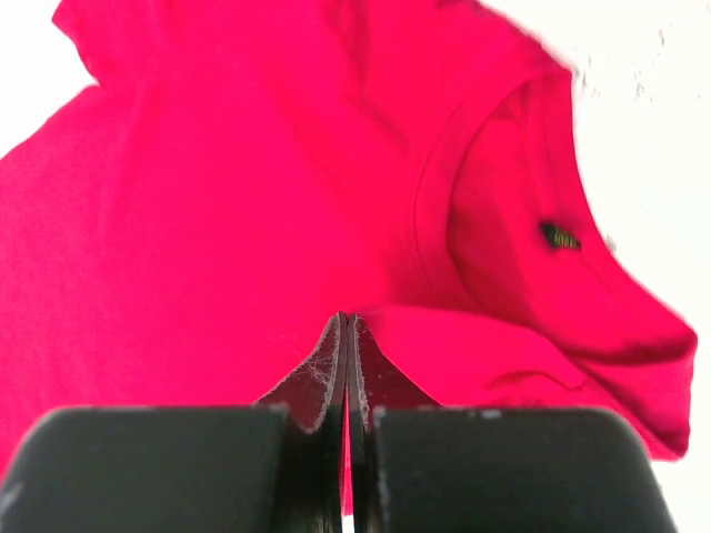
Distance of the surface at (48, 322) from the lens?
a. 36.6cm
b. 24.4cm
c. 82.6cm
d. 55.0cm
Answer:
a
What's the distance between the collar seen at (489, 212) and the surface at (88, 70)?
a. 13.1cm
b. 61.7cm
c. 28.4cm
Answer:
c
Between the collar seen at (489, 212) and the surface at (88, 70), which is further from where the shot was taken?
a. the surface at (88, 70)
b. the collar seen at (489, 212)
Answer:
a
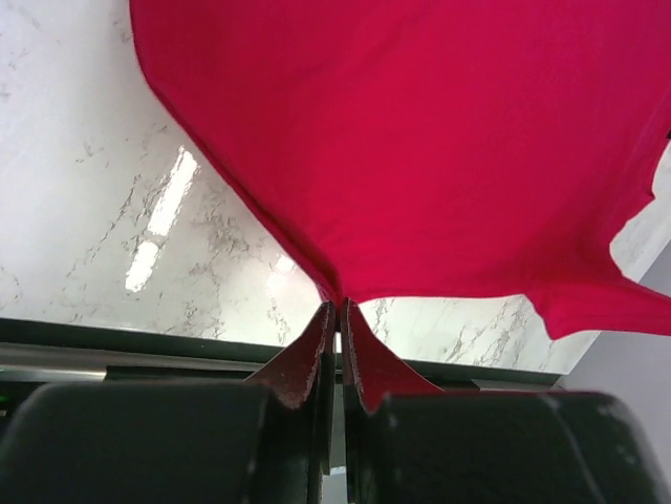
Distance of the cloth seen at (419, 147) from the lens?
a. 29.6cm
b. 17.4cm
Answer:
a
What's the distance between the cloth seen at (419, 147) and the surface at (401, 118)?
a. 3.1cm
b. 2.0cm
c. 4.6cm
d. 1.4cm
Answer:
a
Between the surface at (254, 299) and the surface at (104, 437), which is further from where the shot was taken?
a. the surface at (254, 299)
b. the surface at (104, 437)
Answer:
a
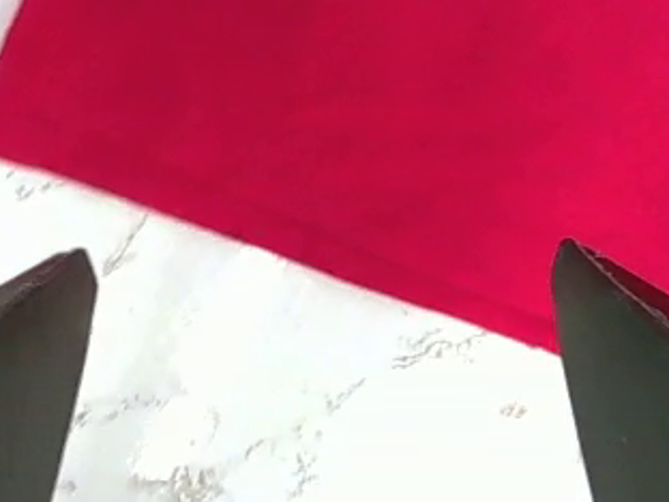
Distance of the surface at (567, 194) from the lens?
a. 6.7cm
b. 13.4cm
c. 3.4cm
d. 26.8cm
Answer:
d
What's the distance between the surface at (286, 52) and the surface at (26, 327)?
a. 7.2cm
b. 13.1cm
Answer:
b
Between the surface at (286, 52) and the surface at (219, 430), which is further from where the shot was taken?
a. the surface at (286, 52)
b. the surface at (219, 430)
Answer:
b
